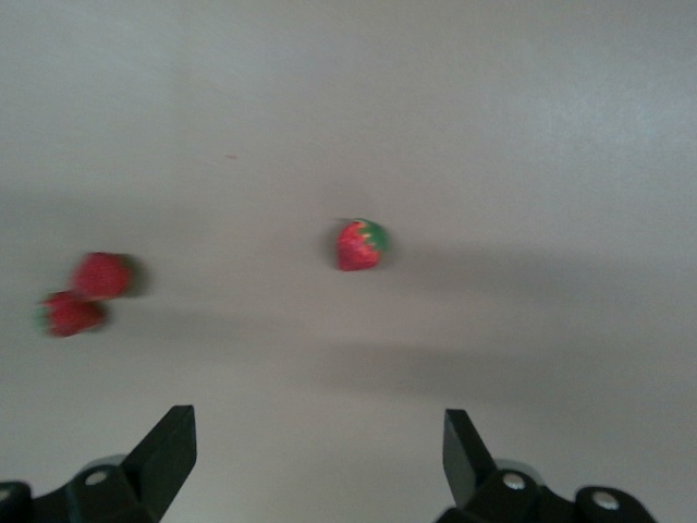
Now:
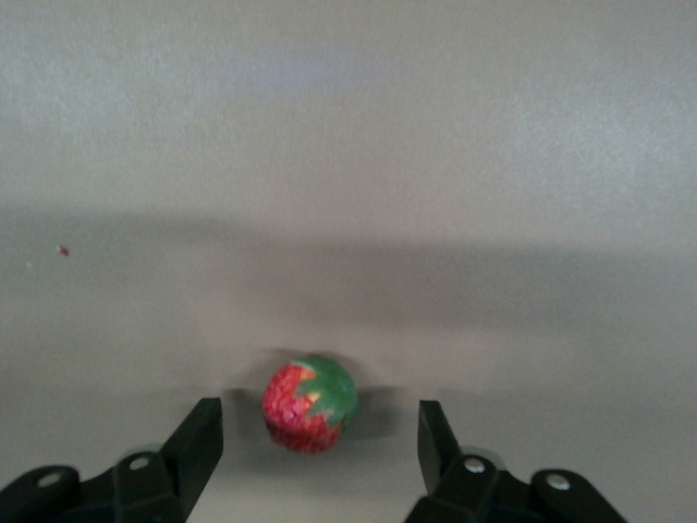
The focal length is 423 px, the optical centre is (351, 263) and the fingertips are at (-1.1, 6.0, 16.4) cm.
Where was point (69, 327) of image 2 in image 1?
[230, 199]
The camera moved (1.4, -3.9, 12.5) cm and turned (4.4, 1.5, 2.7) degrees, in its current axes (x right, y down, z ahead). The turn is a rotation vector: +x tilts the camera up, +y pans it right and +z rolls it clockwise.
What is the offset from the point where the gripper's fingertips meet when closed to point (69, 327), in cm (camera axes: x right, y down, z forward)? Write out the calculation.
Match in image 1: (230, 199)
Lens distortion: small
Without the rotation = (230, 199) rotated by (-4.4, -1.5, -2.7) degrees = (217, 238)
Shift in x = 217 - 69 = 148 px
Pixels from centre = 217 - 351 = -134 px
Depth = (focal length · move right - pixels from centre · move ahead) / shift = (423 · 1.4 - (-134) · 12.5) / 148 = (592.2 - (-1675)) / 148 = 2267.2 / 148 = 15.3 cm
Right of the camera = (x - centre x) · depth / focal length = (69 - 351) · 15.3 / 423 = -10.2 cm
Down from the camera = (y - centre y) · depth / focal length = (327 - 263) · 15.3 / 423 = 2.3 cm
From the fingertips = (right, down, depth) - fingertips = (-10.2, 2.3, 15.3) - (-1.1, 6.0, 16.4) = (-9.1, -3.7, -1.1) cm
If I closed now, would that point be between the fingertips? no
